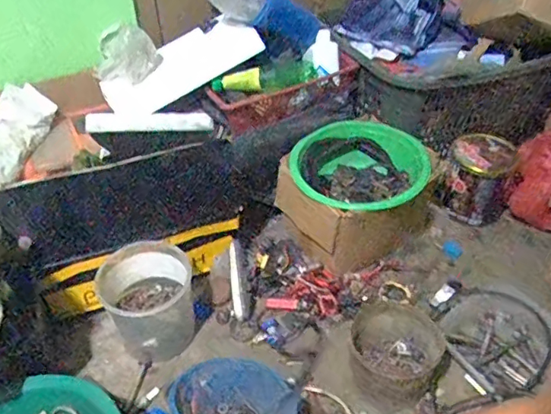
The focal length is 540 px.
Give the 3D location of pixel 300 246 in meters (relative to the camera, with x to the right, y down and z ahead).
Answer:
(0.052, 0.082, 1.120)

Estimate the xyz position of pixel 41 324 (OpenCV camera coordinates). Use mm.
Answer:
(-410, 206, 924)

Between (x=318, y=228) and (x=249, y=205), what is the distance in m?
0.15

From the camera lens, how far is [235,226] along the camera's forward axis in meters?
1.08

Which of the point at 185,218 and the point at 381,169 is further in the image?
the point at 381,169

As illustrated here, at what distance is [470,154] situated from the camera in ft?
3.99

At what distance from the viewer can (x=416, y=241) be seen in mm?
1179

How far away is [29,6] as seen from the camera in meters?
1.01

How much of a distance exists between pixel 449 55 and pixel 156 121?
654 mm

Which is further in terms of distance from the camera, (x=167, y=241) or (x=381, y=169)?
(x=381, y=169)

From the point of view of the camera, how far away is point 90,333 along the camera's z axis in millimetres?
994

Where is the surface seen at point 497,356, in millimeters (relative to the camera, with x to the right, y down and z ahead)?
(394, 266, 959)

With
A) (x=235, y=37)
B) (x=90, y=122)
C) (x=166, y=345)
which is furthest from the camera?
(x=235, y=37)

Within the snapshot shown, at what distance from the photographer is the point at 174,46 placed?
43.91 inches

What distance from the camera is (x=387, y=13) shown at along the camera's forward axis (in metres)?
1.21

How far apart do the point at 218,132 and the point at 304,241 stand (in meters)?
0.28

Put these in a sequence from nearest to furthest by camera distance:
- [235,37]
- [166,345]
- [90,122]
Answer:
[90,122] < [166,345] < [235,37]

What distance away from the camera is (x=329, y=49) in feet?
3.64

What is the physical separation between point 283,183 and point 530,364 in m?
0.56

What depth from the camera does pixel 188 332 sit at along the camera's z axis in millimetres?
979

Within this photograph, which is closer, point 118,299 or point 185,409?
point 185,409

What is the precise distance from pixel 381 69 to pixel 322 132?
0.733ft

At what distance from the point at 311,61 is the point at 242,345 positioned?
0.58 m
